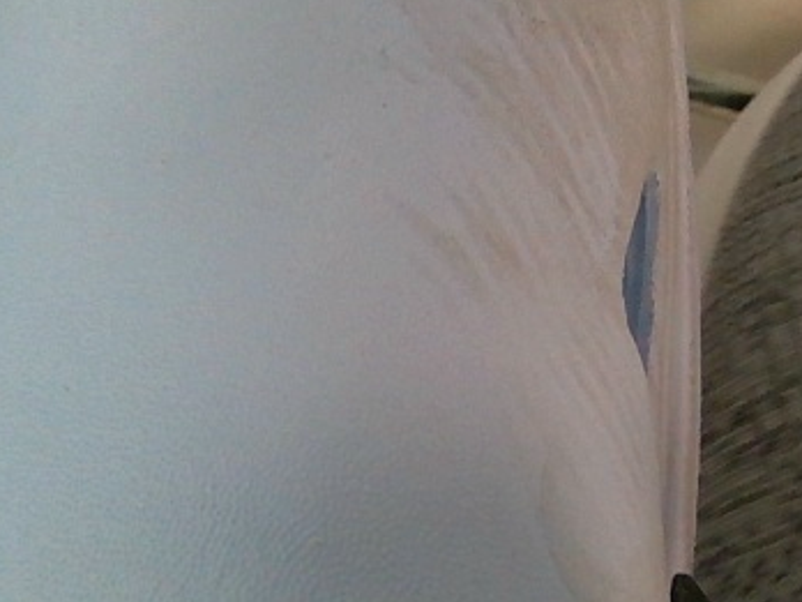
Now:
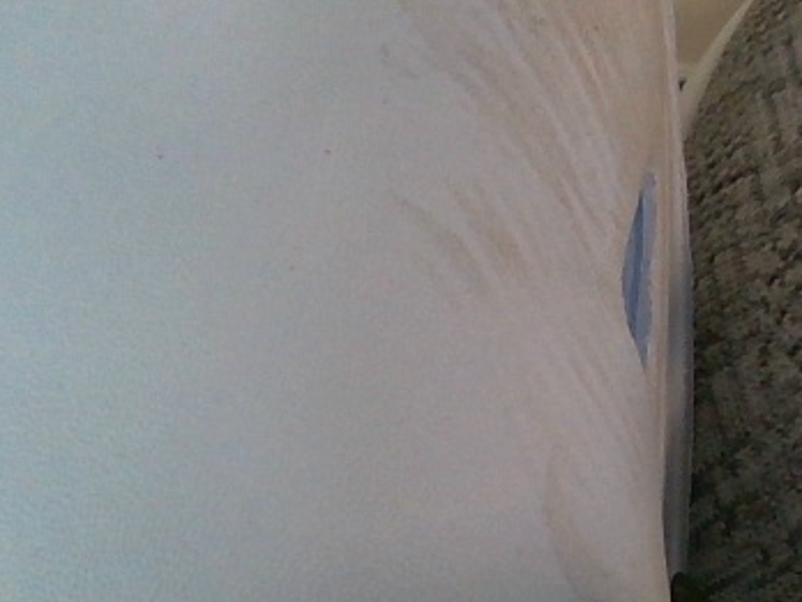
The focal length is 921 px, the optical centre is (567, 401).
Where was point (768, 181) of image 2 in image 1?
out of view
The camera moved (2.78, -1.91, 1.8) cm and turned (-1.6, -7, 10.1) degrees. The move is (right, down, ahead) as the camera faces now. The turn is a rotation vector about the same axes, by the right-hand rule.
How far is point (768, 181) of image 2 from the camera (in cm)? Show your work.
In image 1: out of view, so can't triangulate
Depth by eye ~ 12.3 cm
